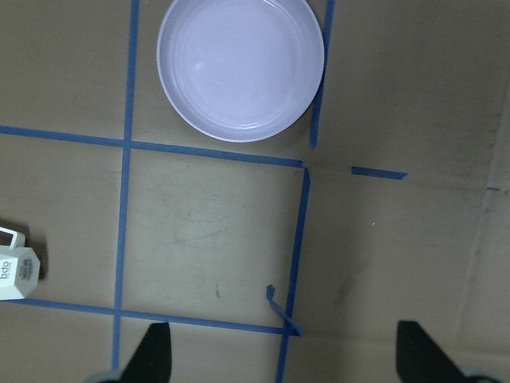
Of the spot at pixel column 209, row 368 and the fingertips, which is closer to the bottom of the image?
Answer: The spot at pixel column 209, row 368
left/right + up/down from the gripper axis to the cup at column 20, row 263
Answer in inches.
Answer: Left by 12.2 inches and down by 2.5 inches
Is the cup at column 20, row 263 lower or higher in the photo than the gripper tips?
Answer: Higher
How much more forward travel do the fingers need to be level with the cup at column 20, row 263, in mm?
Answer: Roughly 296 millimetres
